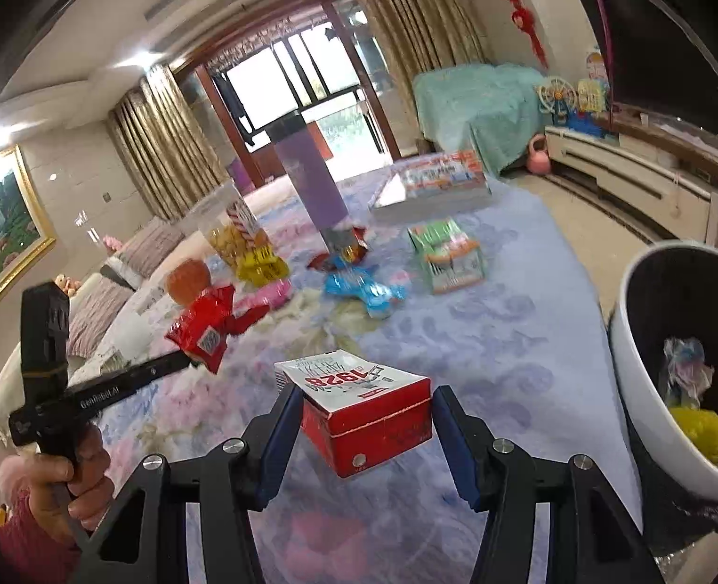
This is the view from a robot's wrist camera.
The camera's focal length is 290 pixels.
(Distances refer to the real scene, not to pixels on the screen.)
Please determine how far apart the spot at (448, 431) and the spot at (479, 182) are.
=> It comes to 32.7 centimetres.
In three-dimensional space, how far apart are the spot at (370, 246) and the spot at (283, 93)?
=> Roughly 370.1 centimetres in a straight line.
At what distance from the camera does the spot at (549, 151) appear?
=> It's about 133.0 centimetres away.
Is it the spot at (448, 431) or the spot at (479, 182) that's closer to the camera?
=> The closer one is the spot at (448, 431).
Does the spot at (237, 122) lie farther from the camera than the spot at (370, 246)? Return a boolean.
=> true
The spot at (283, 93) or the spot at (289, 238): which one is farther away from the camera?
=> My answer is the spot at (283, 93).
